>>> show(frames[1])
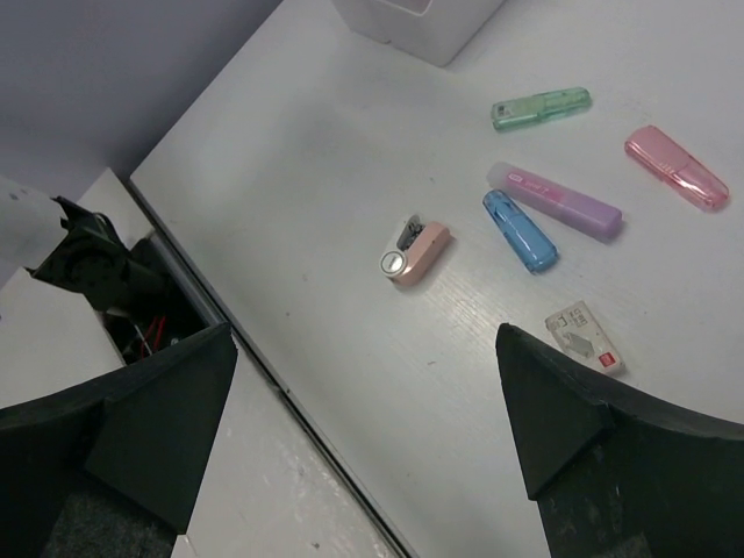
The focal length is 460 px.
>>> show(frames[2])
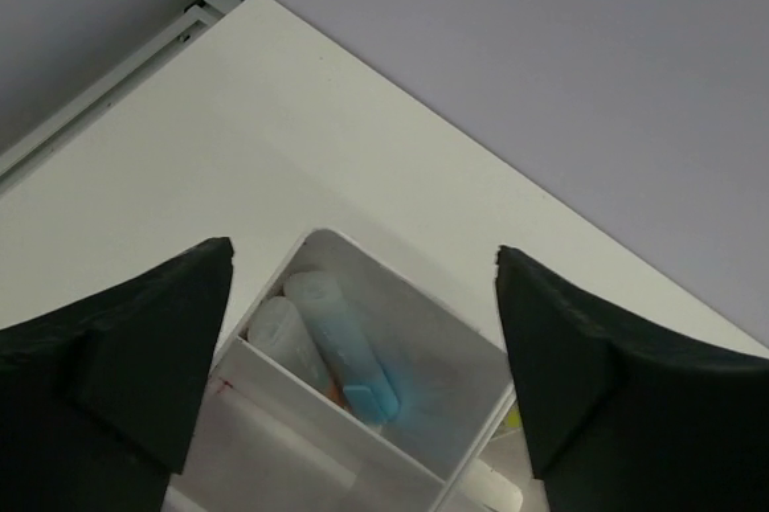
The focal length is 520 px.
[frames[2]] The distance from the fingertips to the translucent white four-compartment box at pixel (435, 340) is 72 mm.
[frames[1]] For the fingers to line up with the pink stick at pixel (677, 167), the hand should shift 227 mm to the right.
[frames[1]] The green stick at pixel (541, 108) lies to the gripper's right.
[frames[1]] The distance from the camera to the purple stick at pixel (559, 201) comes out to 364 mm.
